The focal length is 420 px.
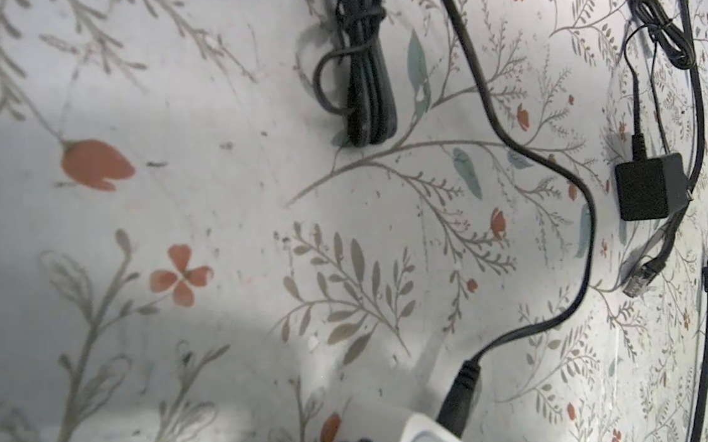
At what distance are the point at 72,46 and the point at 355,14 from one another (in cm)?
6.5

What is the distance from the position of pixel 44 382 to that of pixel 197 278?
0.031 m

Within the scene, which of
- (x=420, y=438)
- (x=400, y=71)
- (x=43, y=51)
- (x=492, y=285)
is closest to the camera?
(x=43, y=51)

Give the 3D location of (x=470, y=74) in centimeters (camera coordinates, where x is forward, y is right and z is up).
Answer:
(17.1, 4.6, 5.5)

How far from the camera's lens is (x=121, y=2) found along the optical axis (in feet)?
0.287

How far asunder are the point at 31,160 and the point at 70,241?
0.58 inches

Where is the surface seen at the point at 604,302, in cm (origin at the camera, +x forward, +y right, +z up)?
(24.4, 14.4, -4.4)

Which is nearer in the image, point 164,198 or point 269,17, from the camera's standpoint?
point 164,198

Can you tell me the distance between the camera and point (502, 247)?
177mm

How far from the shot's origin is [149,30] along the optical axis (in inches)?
3.57

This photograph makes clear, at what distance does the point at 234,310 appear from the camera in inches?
3.87

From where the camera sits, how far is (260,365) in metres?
0.102

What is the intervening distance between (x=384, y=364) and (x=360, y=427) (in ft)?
0.066

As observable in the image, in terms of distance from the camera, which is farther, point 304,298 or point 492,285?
point 492,285

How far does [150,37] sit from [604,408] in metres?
0.266

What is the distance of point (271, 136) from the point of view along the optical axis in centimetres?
10.8

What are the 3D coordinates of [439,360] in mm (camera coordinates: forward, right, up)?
(145, 29, -45)

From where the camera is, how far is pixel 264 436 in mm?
101

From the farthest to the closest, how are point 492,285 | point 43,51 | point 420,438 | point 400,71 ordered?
point 492,285 → point 400,71 → point 420,438 → point 43,51

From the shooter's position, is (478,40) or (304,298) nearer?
(304,298)

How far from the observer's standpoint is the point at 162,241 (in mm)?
89

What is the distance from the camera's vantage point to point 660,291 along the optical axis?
31.6cm

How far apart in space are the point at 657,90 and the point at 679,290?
155mm
